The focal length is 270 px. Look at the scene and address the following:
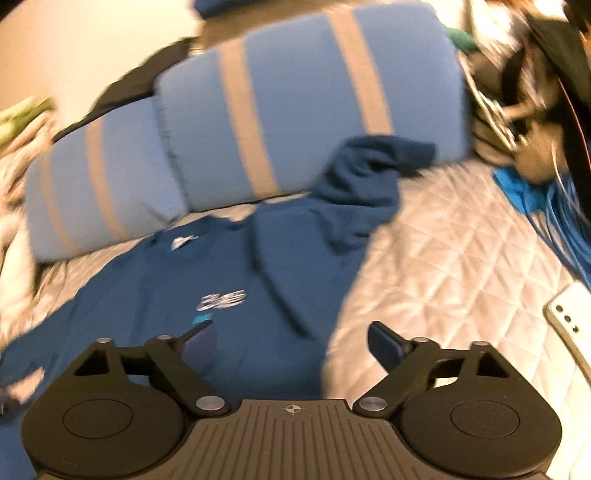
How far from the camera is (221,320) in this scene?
320 mm

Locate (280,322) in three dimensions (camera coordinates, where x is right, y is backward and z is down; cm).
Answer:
(-1.3, -27.0, 6.4)

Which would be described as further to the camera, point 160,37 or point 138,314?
point 160,37

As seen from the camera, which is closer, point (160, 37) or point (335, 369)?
point (335, 369)

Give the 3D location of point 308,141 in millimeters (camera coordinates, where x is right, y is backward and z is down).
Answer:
(26, -438, -197)

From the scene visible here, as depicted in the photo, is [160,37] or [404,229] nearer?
[404,229]

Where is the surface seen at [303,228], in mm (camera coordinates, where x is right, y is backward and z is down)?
(13, -360, -39)

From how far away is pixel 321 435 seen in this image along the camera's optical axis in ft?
0.157

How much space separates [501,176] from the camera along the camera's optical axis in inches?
13.53

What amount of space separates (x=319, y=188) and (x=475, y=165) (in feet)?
0.944

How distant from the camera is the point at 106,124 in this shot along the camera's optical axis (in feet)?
1.561

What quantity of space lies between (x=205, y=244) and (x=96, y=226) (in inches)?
14.27

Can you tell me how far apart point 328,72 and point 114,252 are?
618 mm

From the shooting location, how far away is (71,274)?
23.26 inches

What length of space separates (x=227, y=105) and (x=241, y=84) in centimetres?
4.6

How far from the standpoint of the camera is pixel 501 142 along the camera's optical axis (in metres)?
0.337

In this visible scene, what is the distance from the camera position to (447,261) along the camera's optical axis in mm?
282

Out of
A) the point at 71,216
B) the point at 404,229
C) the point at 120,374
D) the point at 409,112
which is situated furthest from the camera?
the point at 71,216

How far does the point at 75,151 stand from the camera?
0.486 meters

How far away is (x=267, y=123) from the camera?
0.432 m

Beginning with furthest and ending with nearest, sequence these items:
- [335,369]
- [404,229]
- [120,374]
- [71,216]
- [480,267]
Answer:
[71,216] > [404,229] > [480,267] > [335,369] > [120,374]

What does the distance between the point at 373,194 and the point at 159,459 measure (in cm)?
37.1

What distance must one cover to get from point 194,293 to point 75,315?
0.301 m
